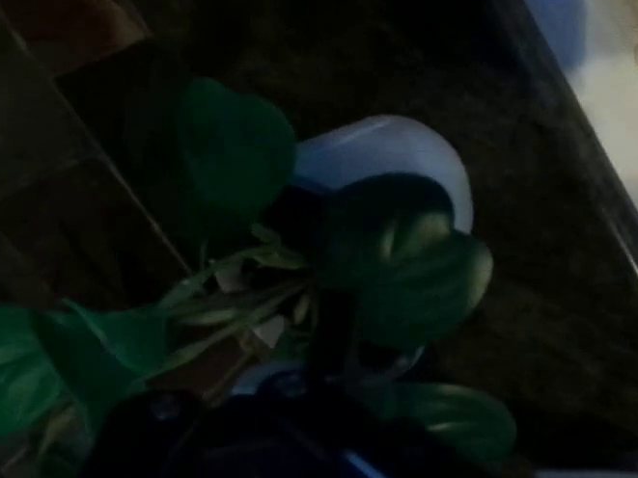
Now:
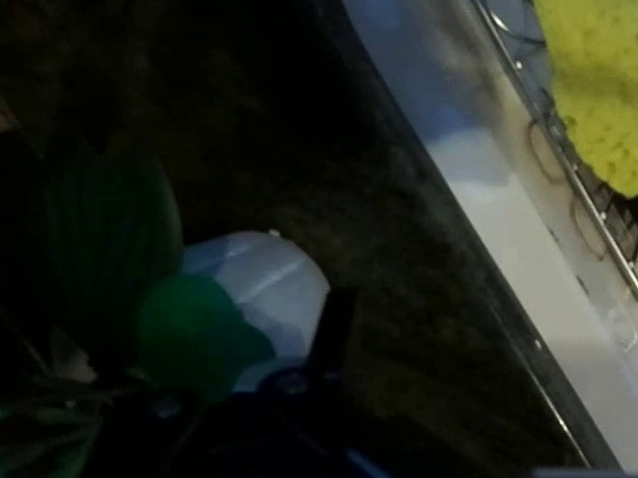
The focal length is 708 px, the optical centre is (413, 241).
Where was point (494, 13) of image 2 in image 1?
out of view
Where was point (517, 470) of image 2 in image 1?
[634, 394]
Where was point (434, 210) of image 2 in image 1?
[572, 145]
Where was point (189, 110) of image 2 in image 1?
[323, 30]
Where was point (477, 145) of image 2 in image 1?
[618, 72]
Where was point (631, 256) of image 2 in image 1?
out of view
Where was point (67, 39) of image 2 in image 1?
out of view
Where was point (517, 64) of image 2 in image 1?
out of view
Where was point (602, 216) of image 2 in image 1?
out of view
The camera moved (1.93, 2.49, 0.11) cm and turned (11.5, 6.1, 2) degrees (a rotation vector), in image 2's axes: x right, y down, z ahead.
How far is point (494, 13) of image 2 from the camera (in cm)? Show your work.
Same point in image 1: out of view, so can't triangulate
Depth ≈ 27.3 cm
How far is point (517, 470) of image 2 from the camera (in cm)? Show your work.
Same point in image 1: (634, 394)
Lens distortion: small
Without the rotation = (634, 394) rotated by (-11.5, -6.1, -2) degrees = (573, 538)
Shift in y = 538 - 470 = 68 px
Pixels from centre = 538 - 241 = 297 px
Depth = (focal length * move down - pixels from centre * move ahead) / shift = (708 * 2.49 - 297 * 0.11) / 68 = (1762.92 - 32.67) / 68 = 1730.25 / 68 = 25.4 cm
